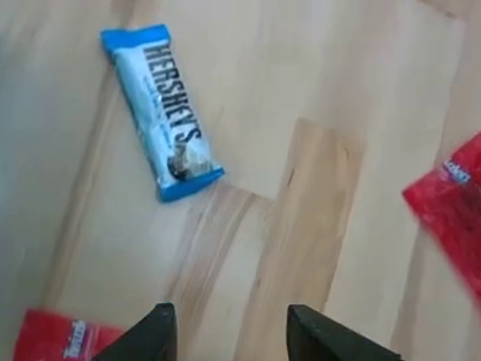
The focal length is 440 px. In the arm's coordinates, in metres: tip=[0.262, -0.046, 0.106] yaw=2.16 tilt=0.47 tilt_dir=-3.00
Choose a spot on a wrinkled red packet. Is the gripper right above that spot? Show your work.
Wrinkled red packet: at (473, 206)
Going straight down, the gripper lands at: (167, 300)
Error right in the picture ≈ 0.175 m
Error up in the picture ≈ 0.051 m
Picture right, in the arm's axes = (cos(yaw), sin(yaw)) = (cos(2.16), sin(2.16)) = (-0.556, 0.831)
Picture up, in the arm's axes = (-sin(yaw), cos(yaw)) = (-0.831, -0.556)
Move = error right × picture right + error up × picture up = 0.175 × (-0.556, 0.831) + 0.051 × (-0.831, -0.556) = (-0.140, 0.117) m
New position = tip + move = (0.262, -0.046) + (-0.140, 0.117) = (0.122, 0.071) m
Distance to move = √((-0.140)² + 0.117²) = 0.182 m
Lined up (within 0.02 m)? 0.182 ≥ 0.02, so no
